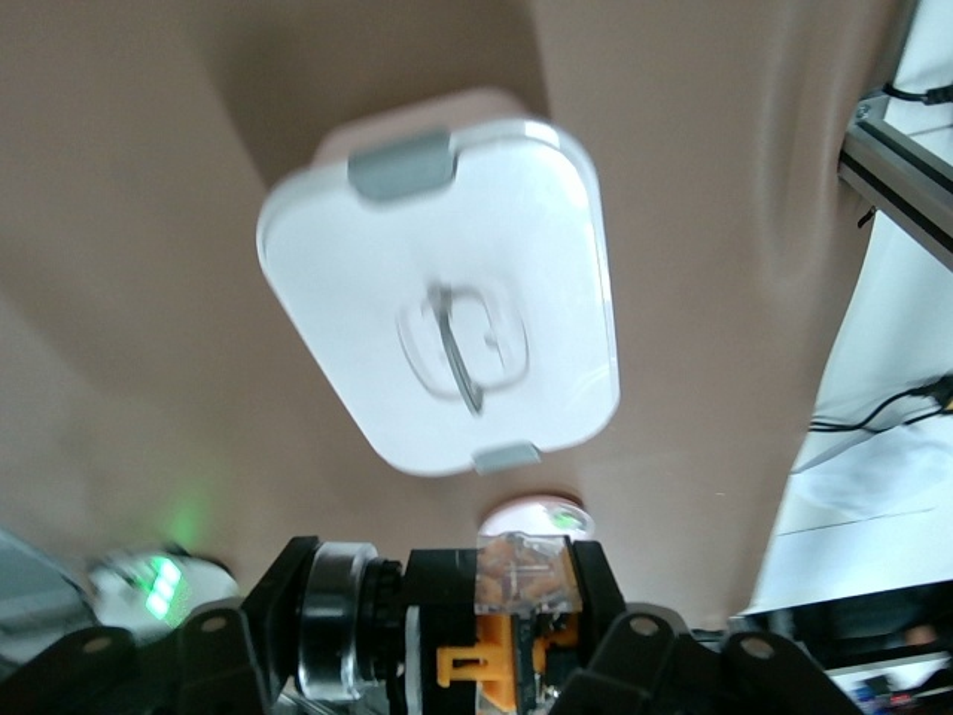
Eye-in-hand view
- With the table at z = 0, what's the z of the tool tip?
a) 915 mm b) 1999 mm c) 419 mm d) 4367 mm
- c)
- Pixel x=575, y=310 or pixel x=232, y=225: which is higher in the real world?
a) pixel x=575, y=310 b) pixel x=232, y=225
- a)
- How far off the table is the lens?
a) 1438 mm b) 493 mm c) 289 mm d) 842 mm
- b)
